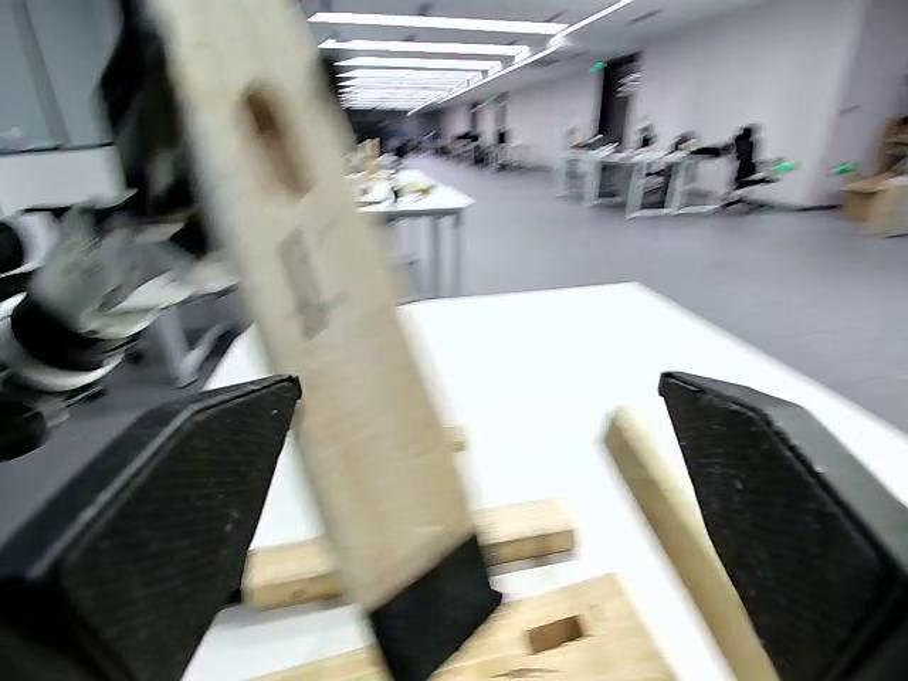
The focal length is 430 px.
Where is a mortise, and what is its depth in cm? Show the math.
Position in the image: (559, 632)
Endpoints: (530, 642), (583, 625)
Size in pixels = √((583 − 530)² + (642 − 625)²) = 56 px
Actual size ≈ 3.2 cm
Distance = focal length × actual size ÷ size in pixels = 430 × 3.2 ÷ 56 = 24.6 cm
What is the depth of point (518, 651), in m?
0.229
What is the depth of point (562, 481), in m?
0.379
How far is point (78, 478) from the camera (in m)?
0.057
